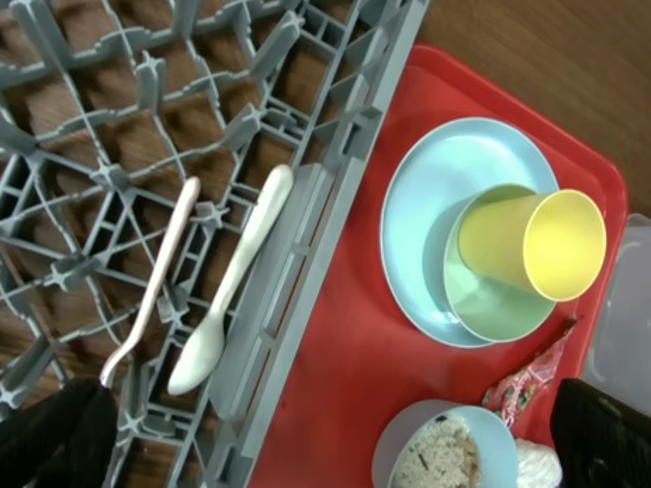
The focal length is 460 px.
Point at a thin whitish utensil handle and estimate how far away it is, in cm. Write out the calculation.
Location: (279, 184)
Opposite edges: (213, 314), (288, 166)
Size in pixels = √((288 - 213)² + (314 - 166)²) = 166 px
Actual size ≈ 10.3 cm
Distance from the camera = focal length × actual size / size in pixels = 460 × 10.3 / 166 = 28.5 cm
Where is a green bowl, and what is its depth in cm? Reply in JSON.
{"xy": [499, 311], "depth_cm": 37.3}
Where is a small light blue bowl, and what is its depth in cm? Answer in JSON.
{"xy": [491, 435], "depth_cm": 36.9}
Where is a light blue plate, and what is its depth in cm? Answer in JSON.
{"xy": [475, 155], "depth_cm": 38.0}
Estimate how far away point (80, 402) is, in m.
0.084
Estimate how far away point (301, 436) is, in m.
0.338
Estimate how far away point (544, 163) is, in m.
0.385
